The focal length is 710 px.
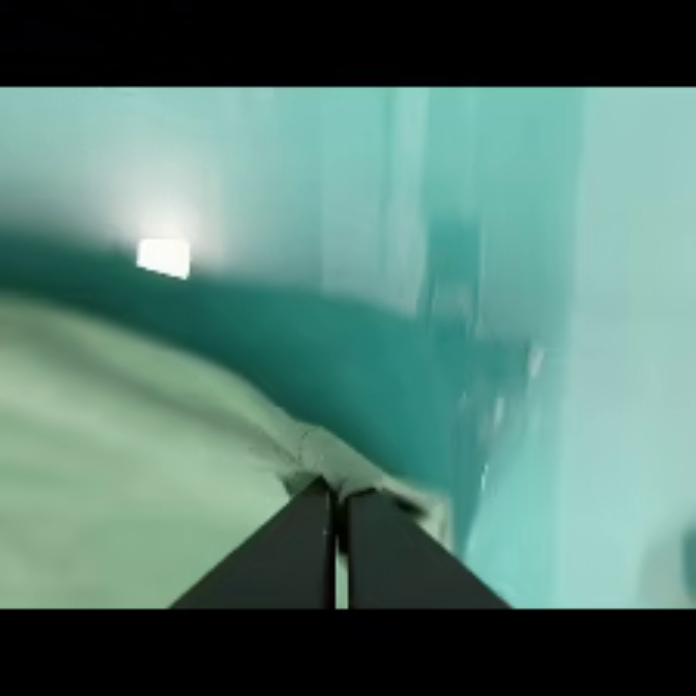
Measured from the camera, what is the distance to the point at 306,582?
0.112m

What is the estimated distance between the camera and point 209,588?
10.8cm

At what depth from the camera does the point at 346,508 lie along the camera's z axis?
0.478 feet

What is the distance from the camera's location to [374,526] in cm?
13.5

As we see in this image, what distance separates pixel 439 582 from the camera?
11.2 cm

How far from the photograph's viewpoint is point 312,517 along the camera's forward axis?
139 mm

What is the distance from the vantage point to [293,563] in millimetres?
118

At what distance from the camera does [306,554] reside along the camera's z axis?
122mm

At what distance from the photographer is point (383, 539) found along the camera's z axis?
0.130 metres
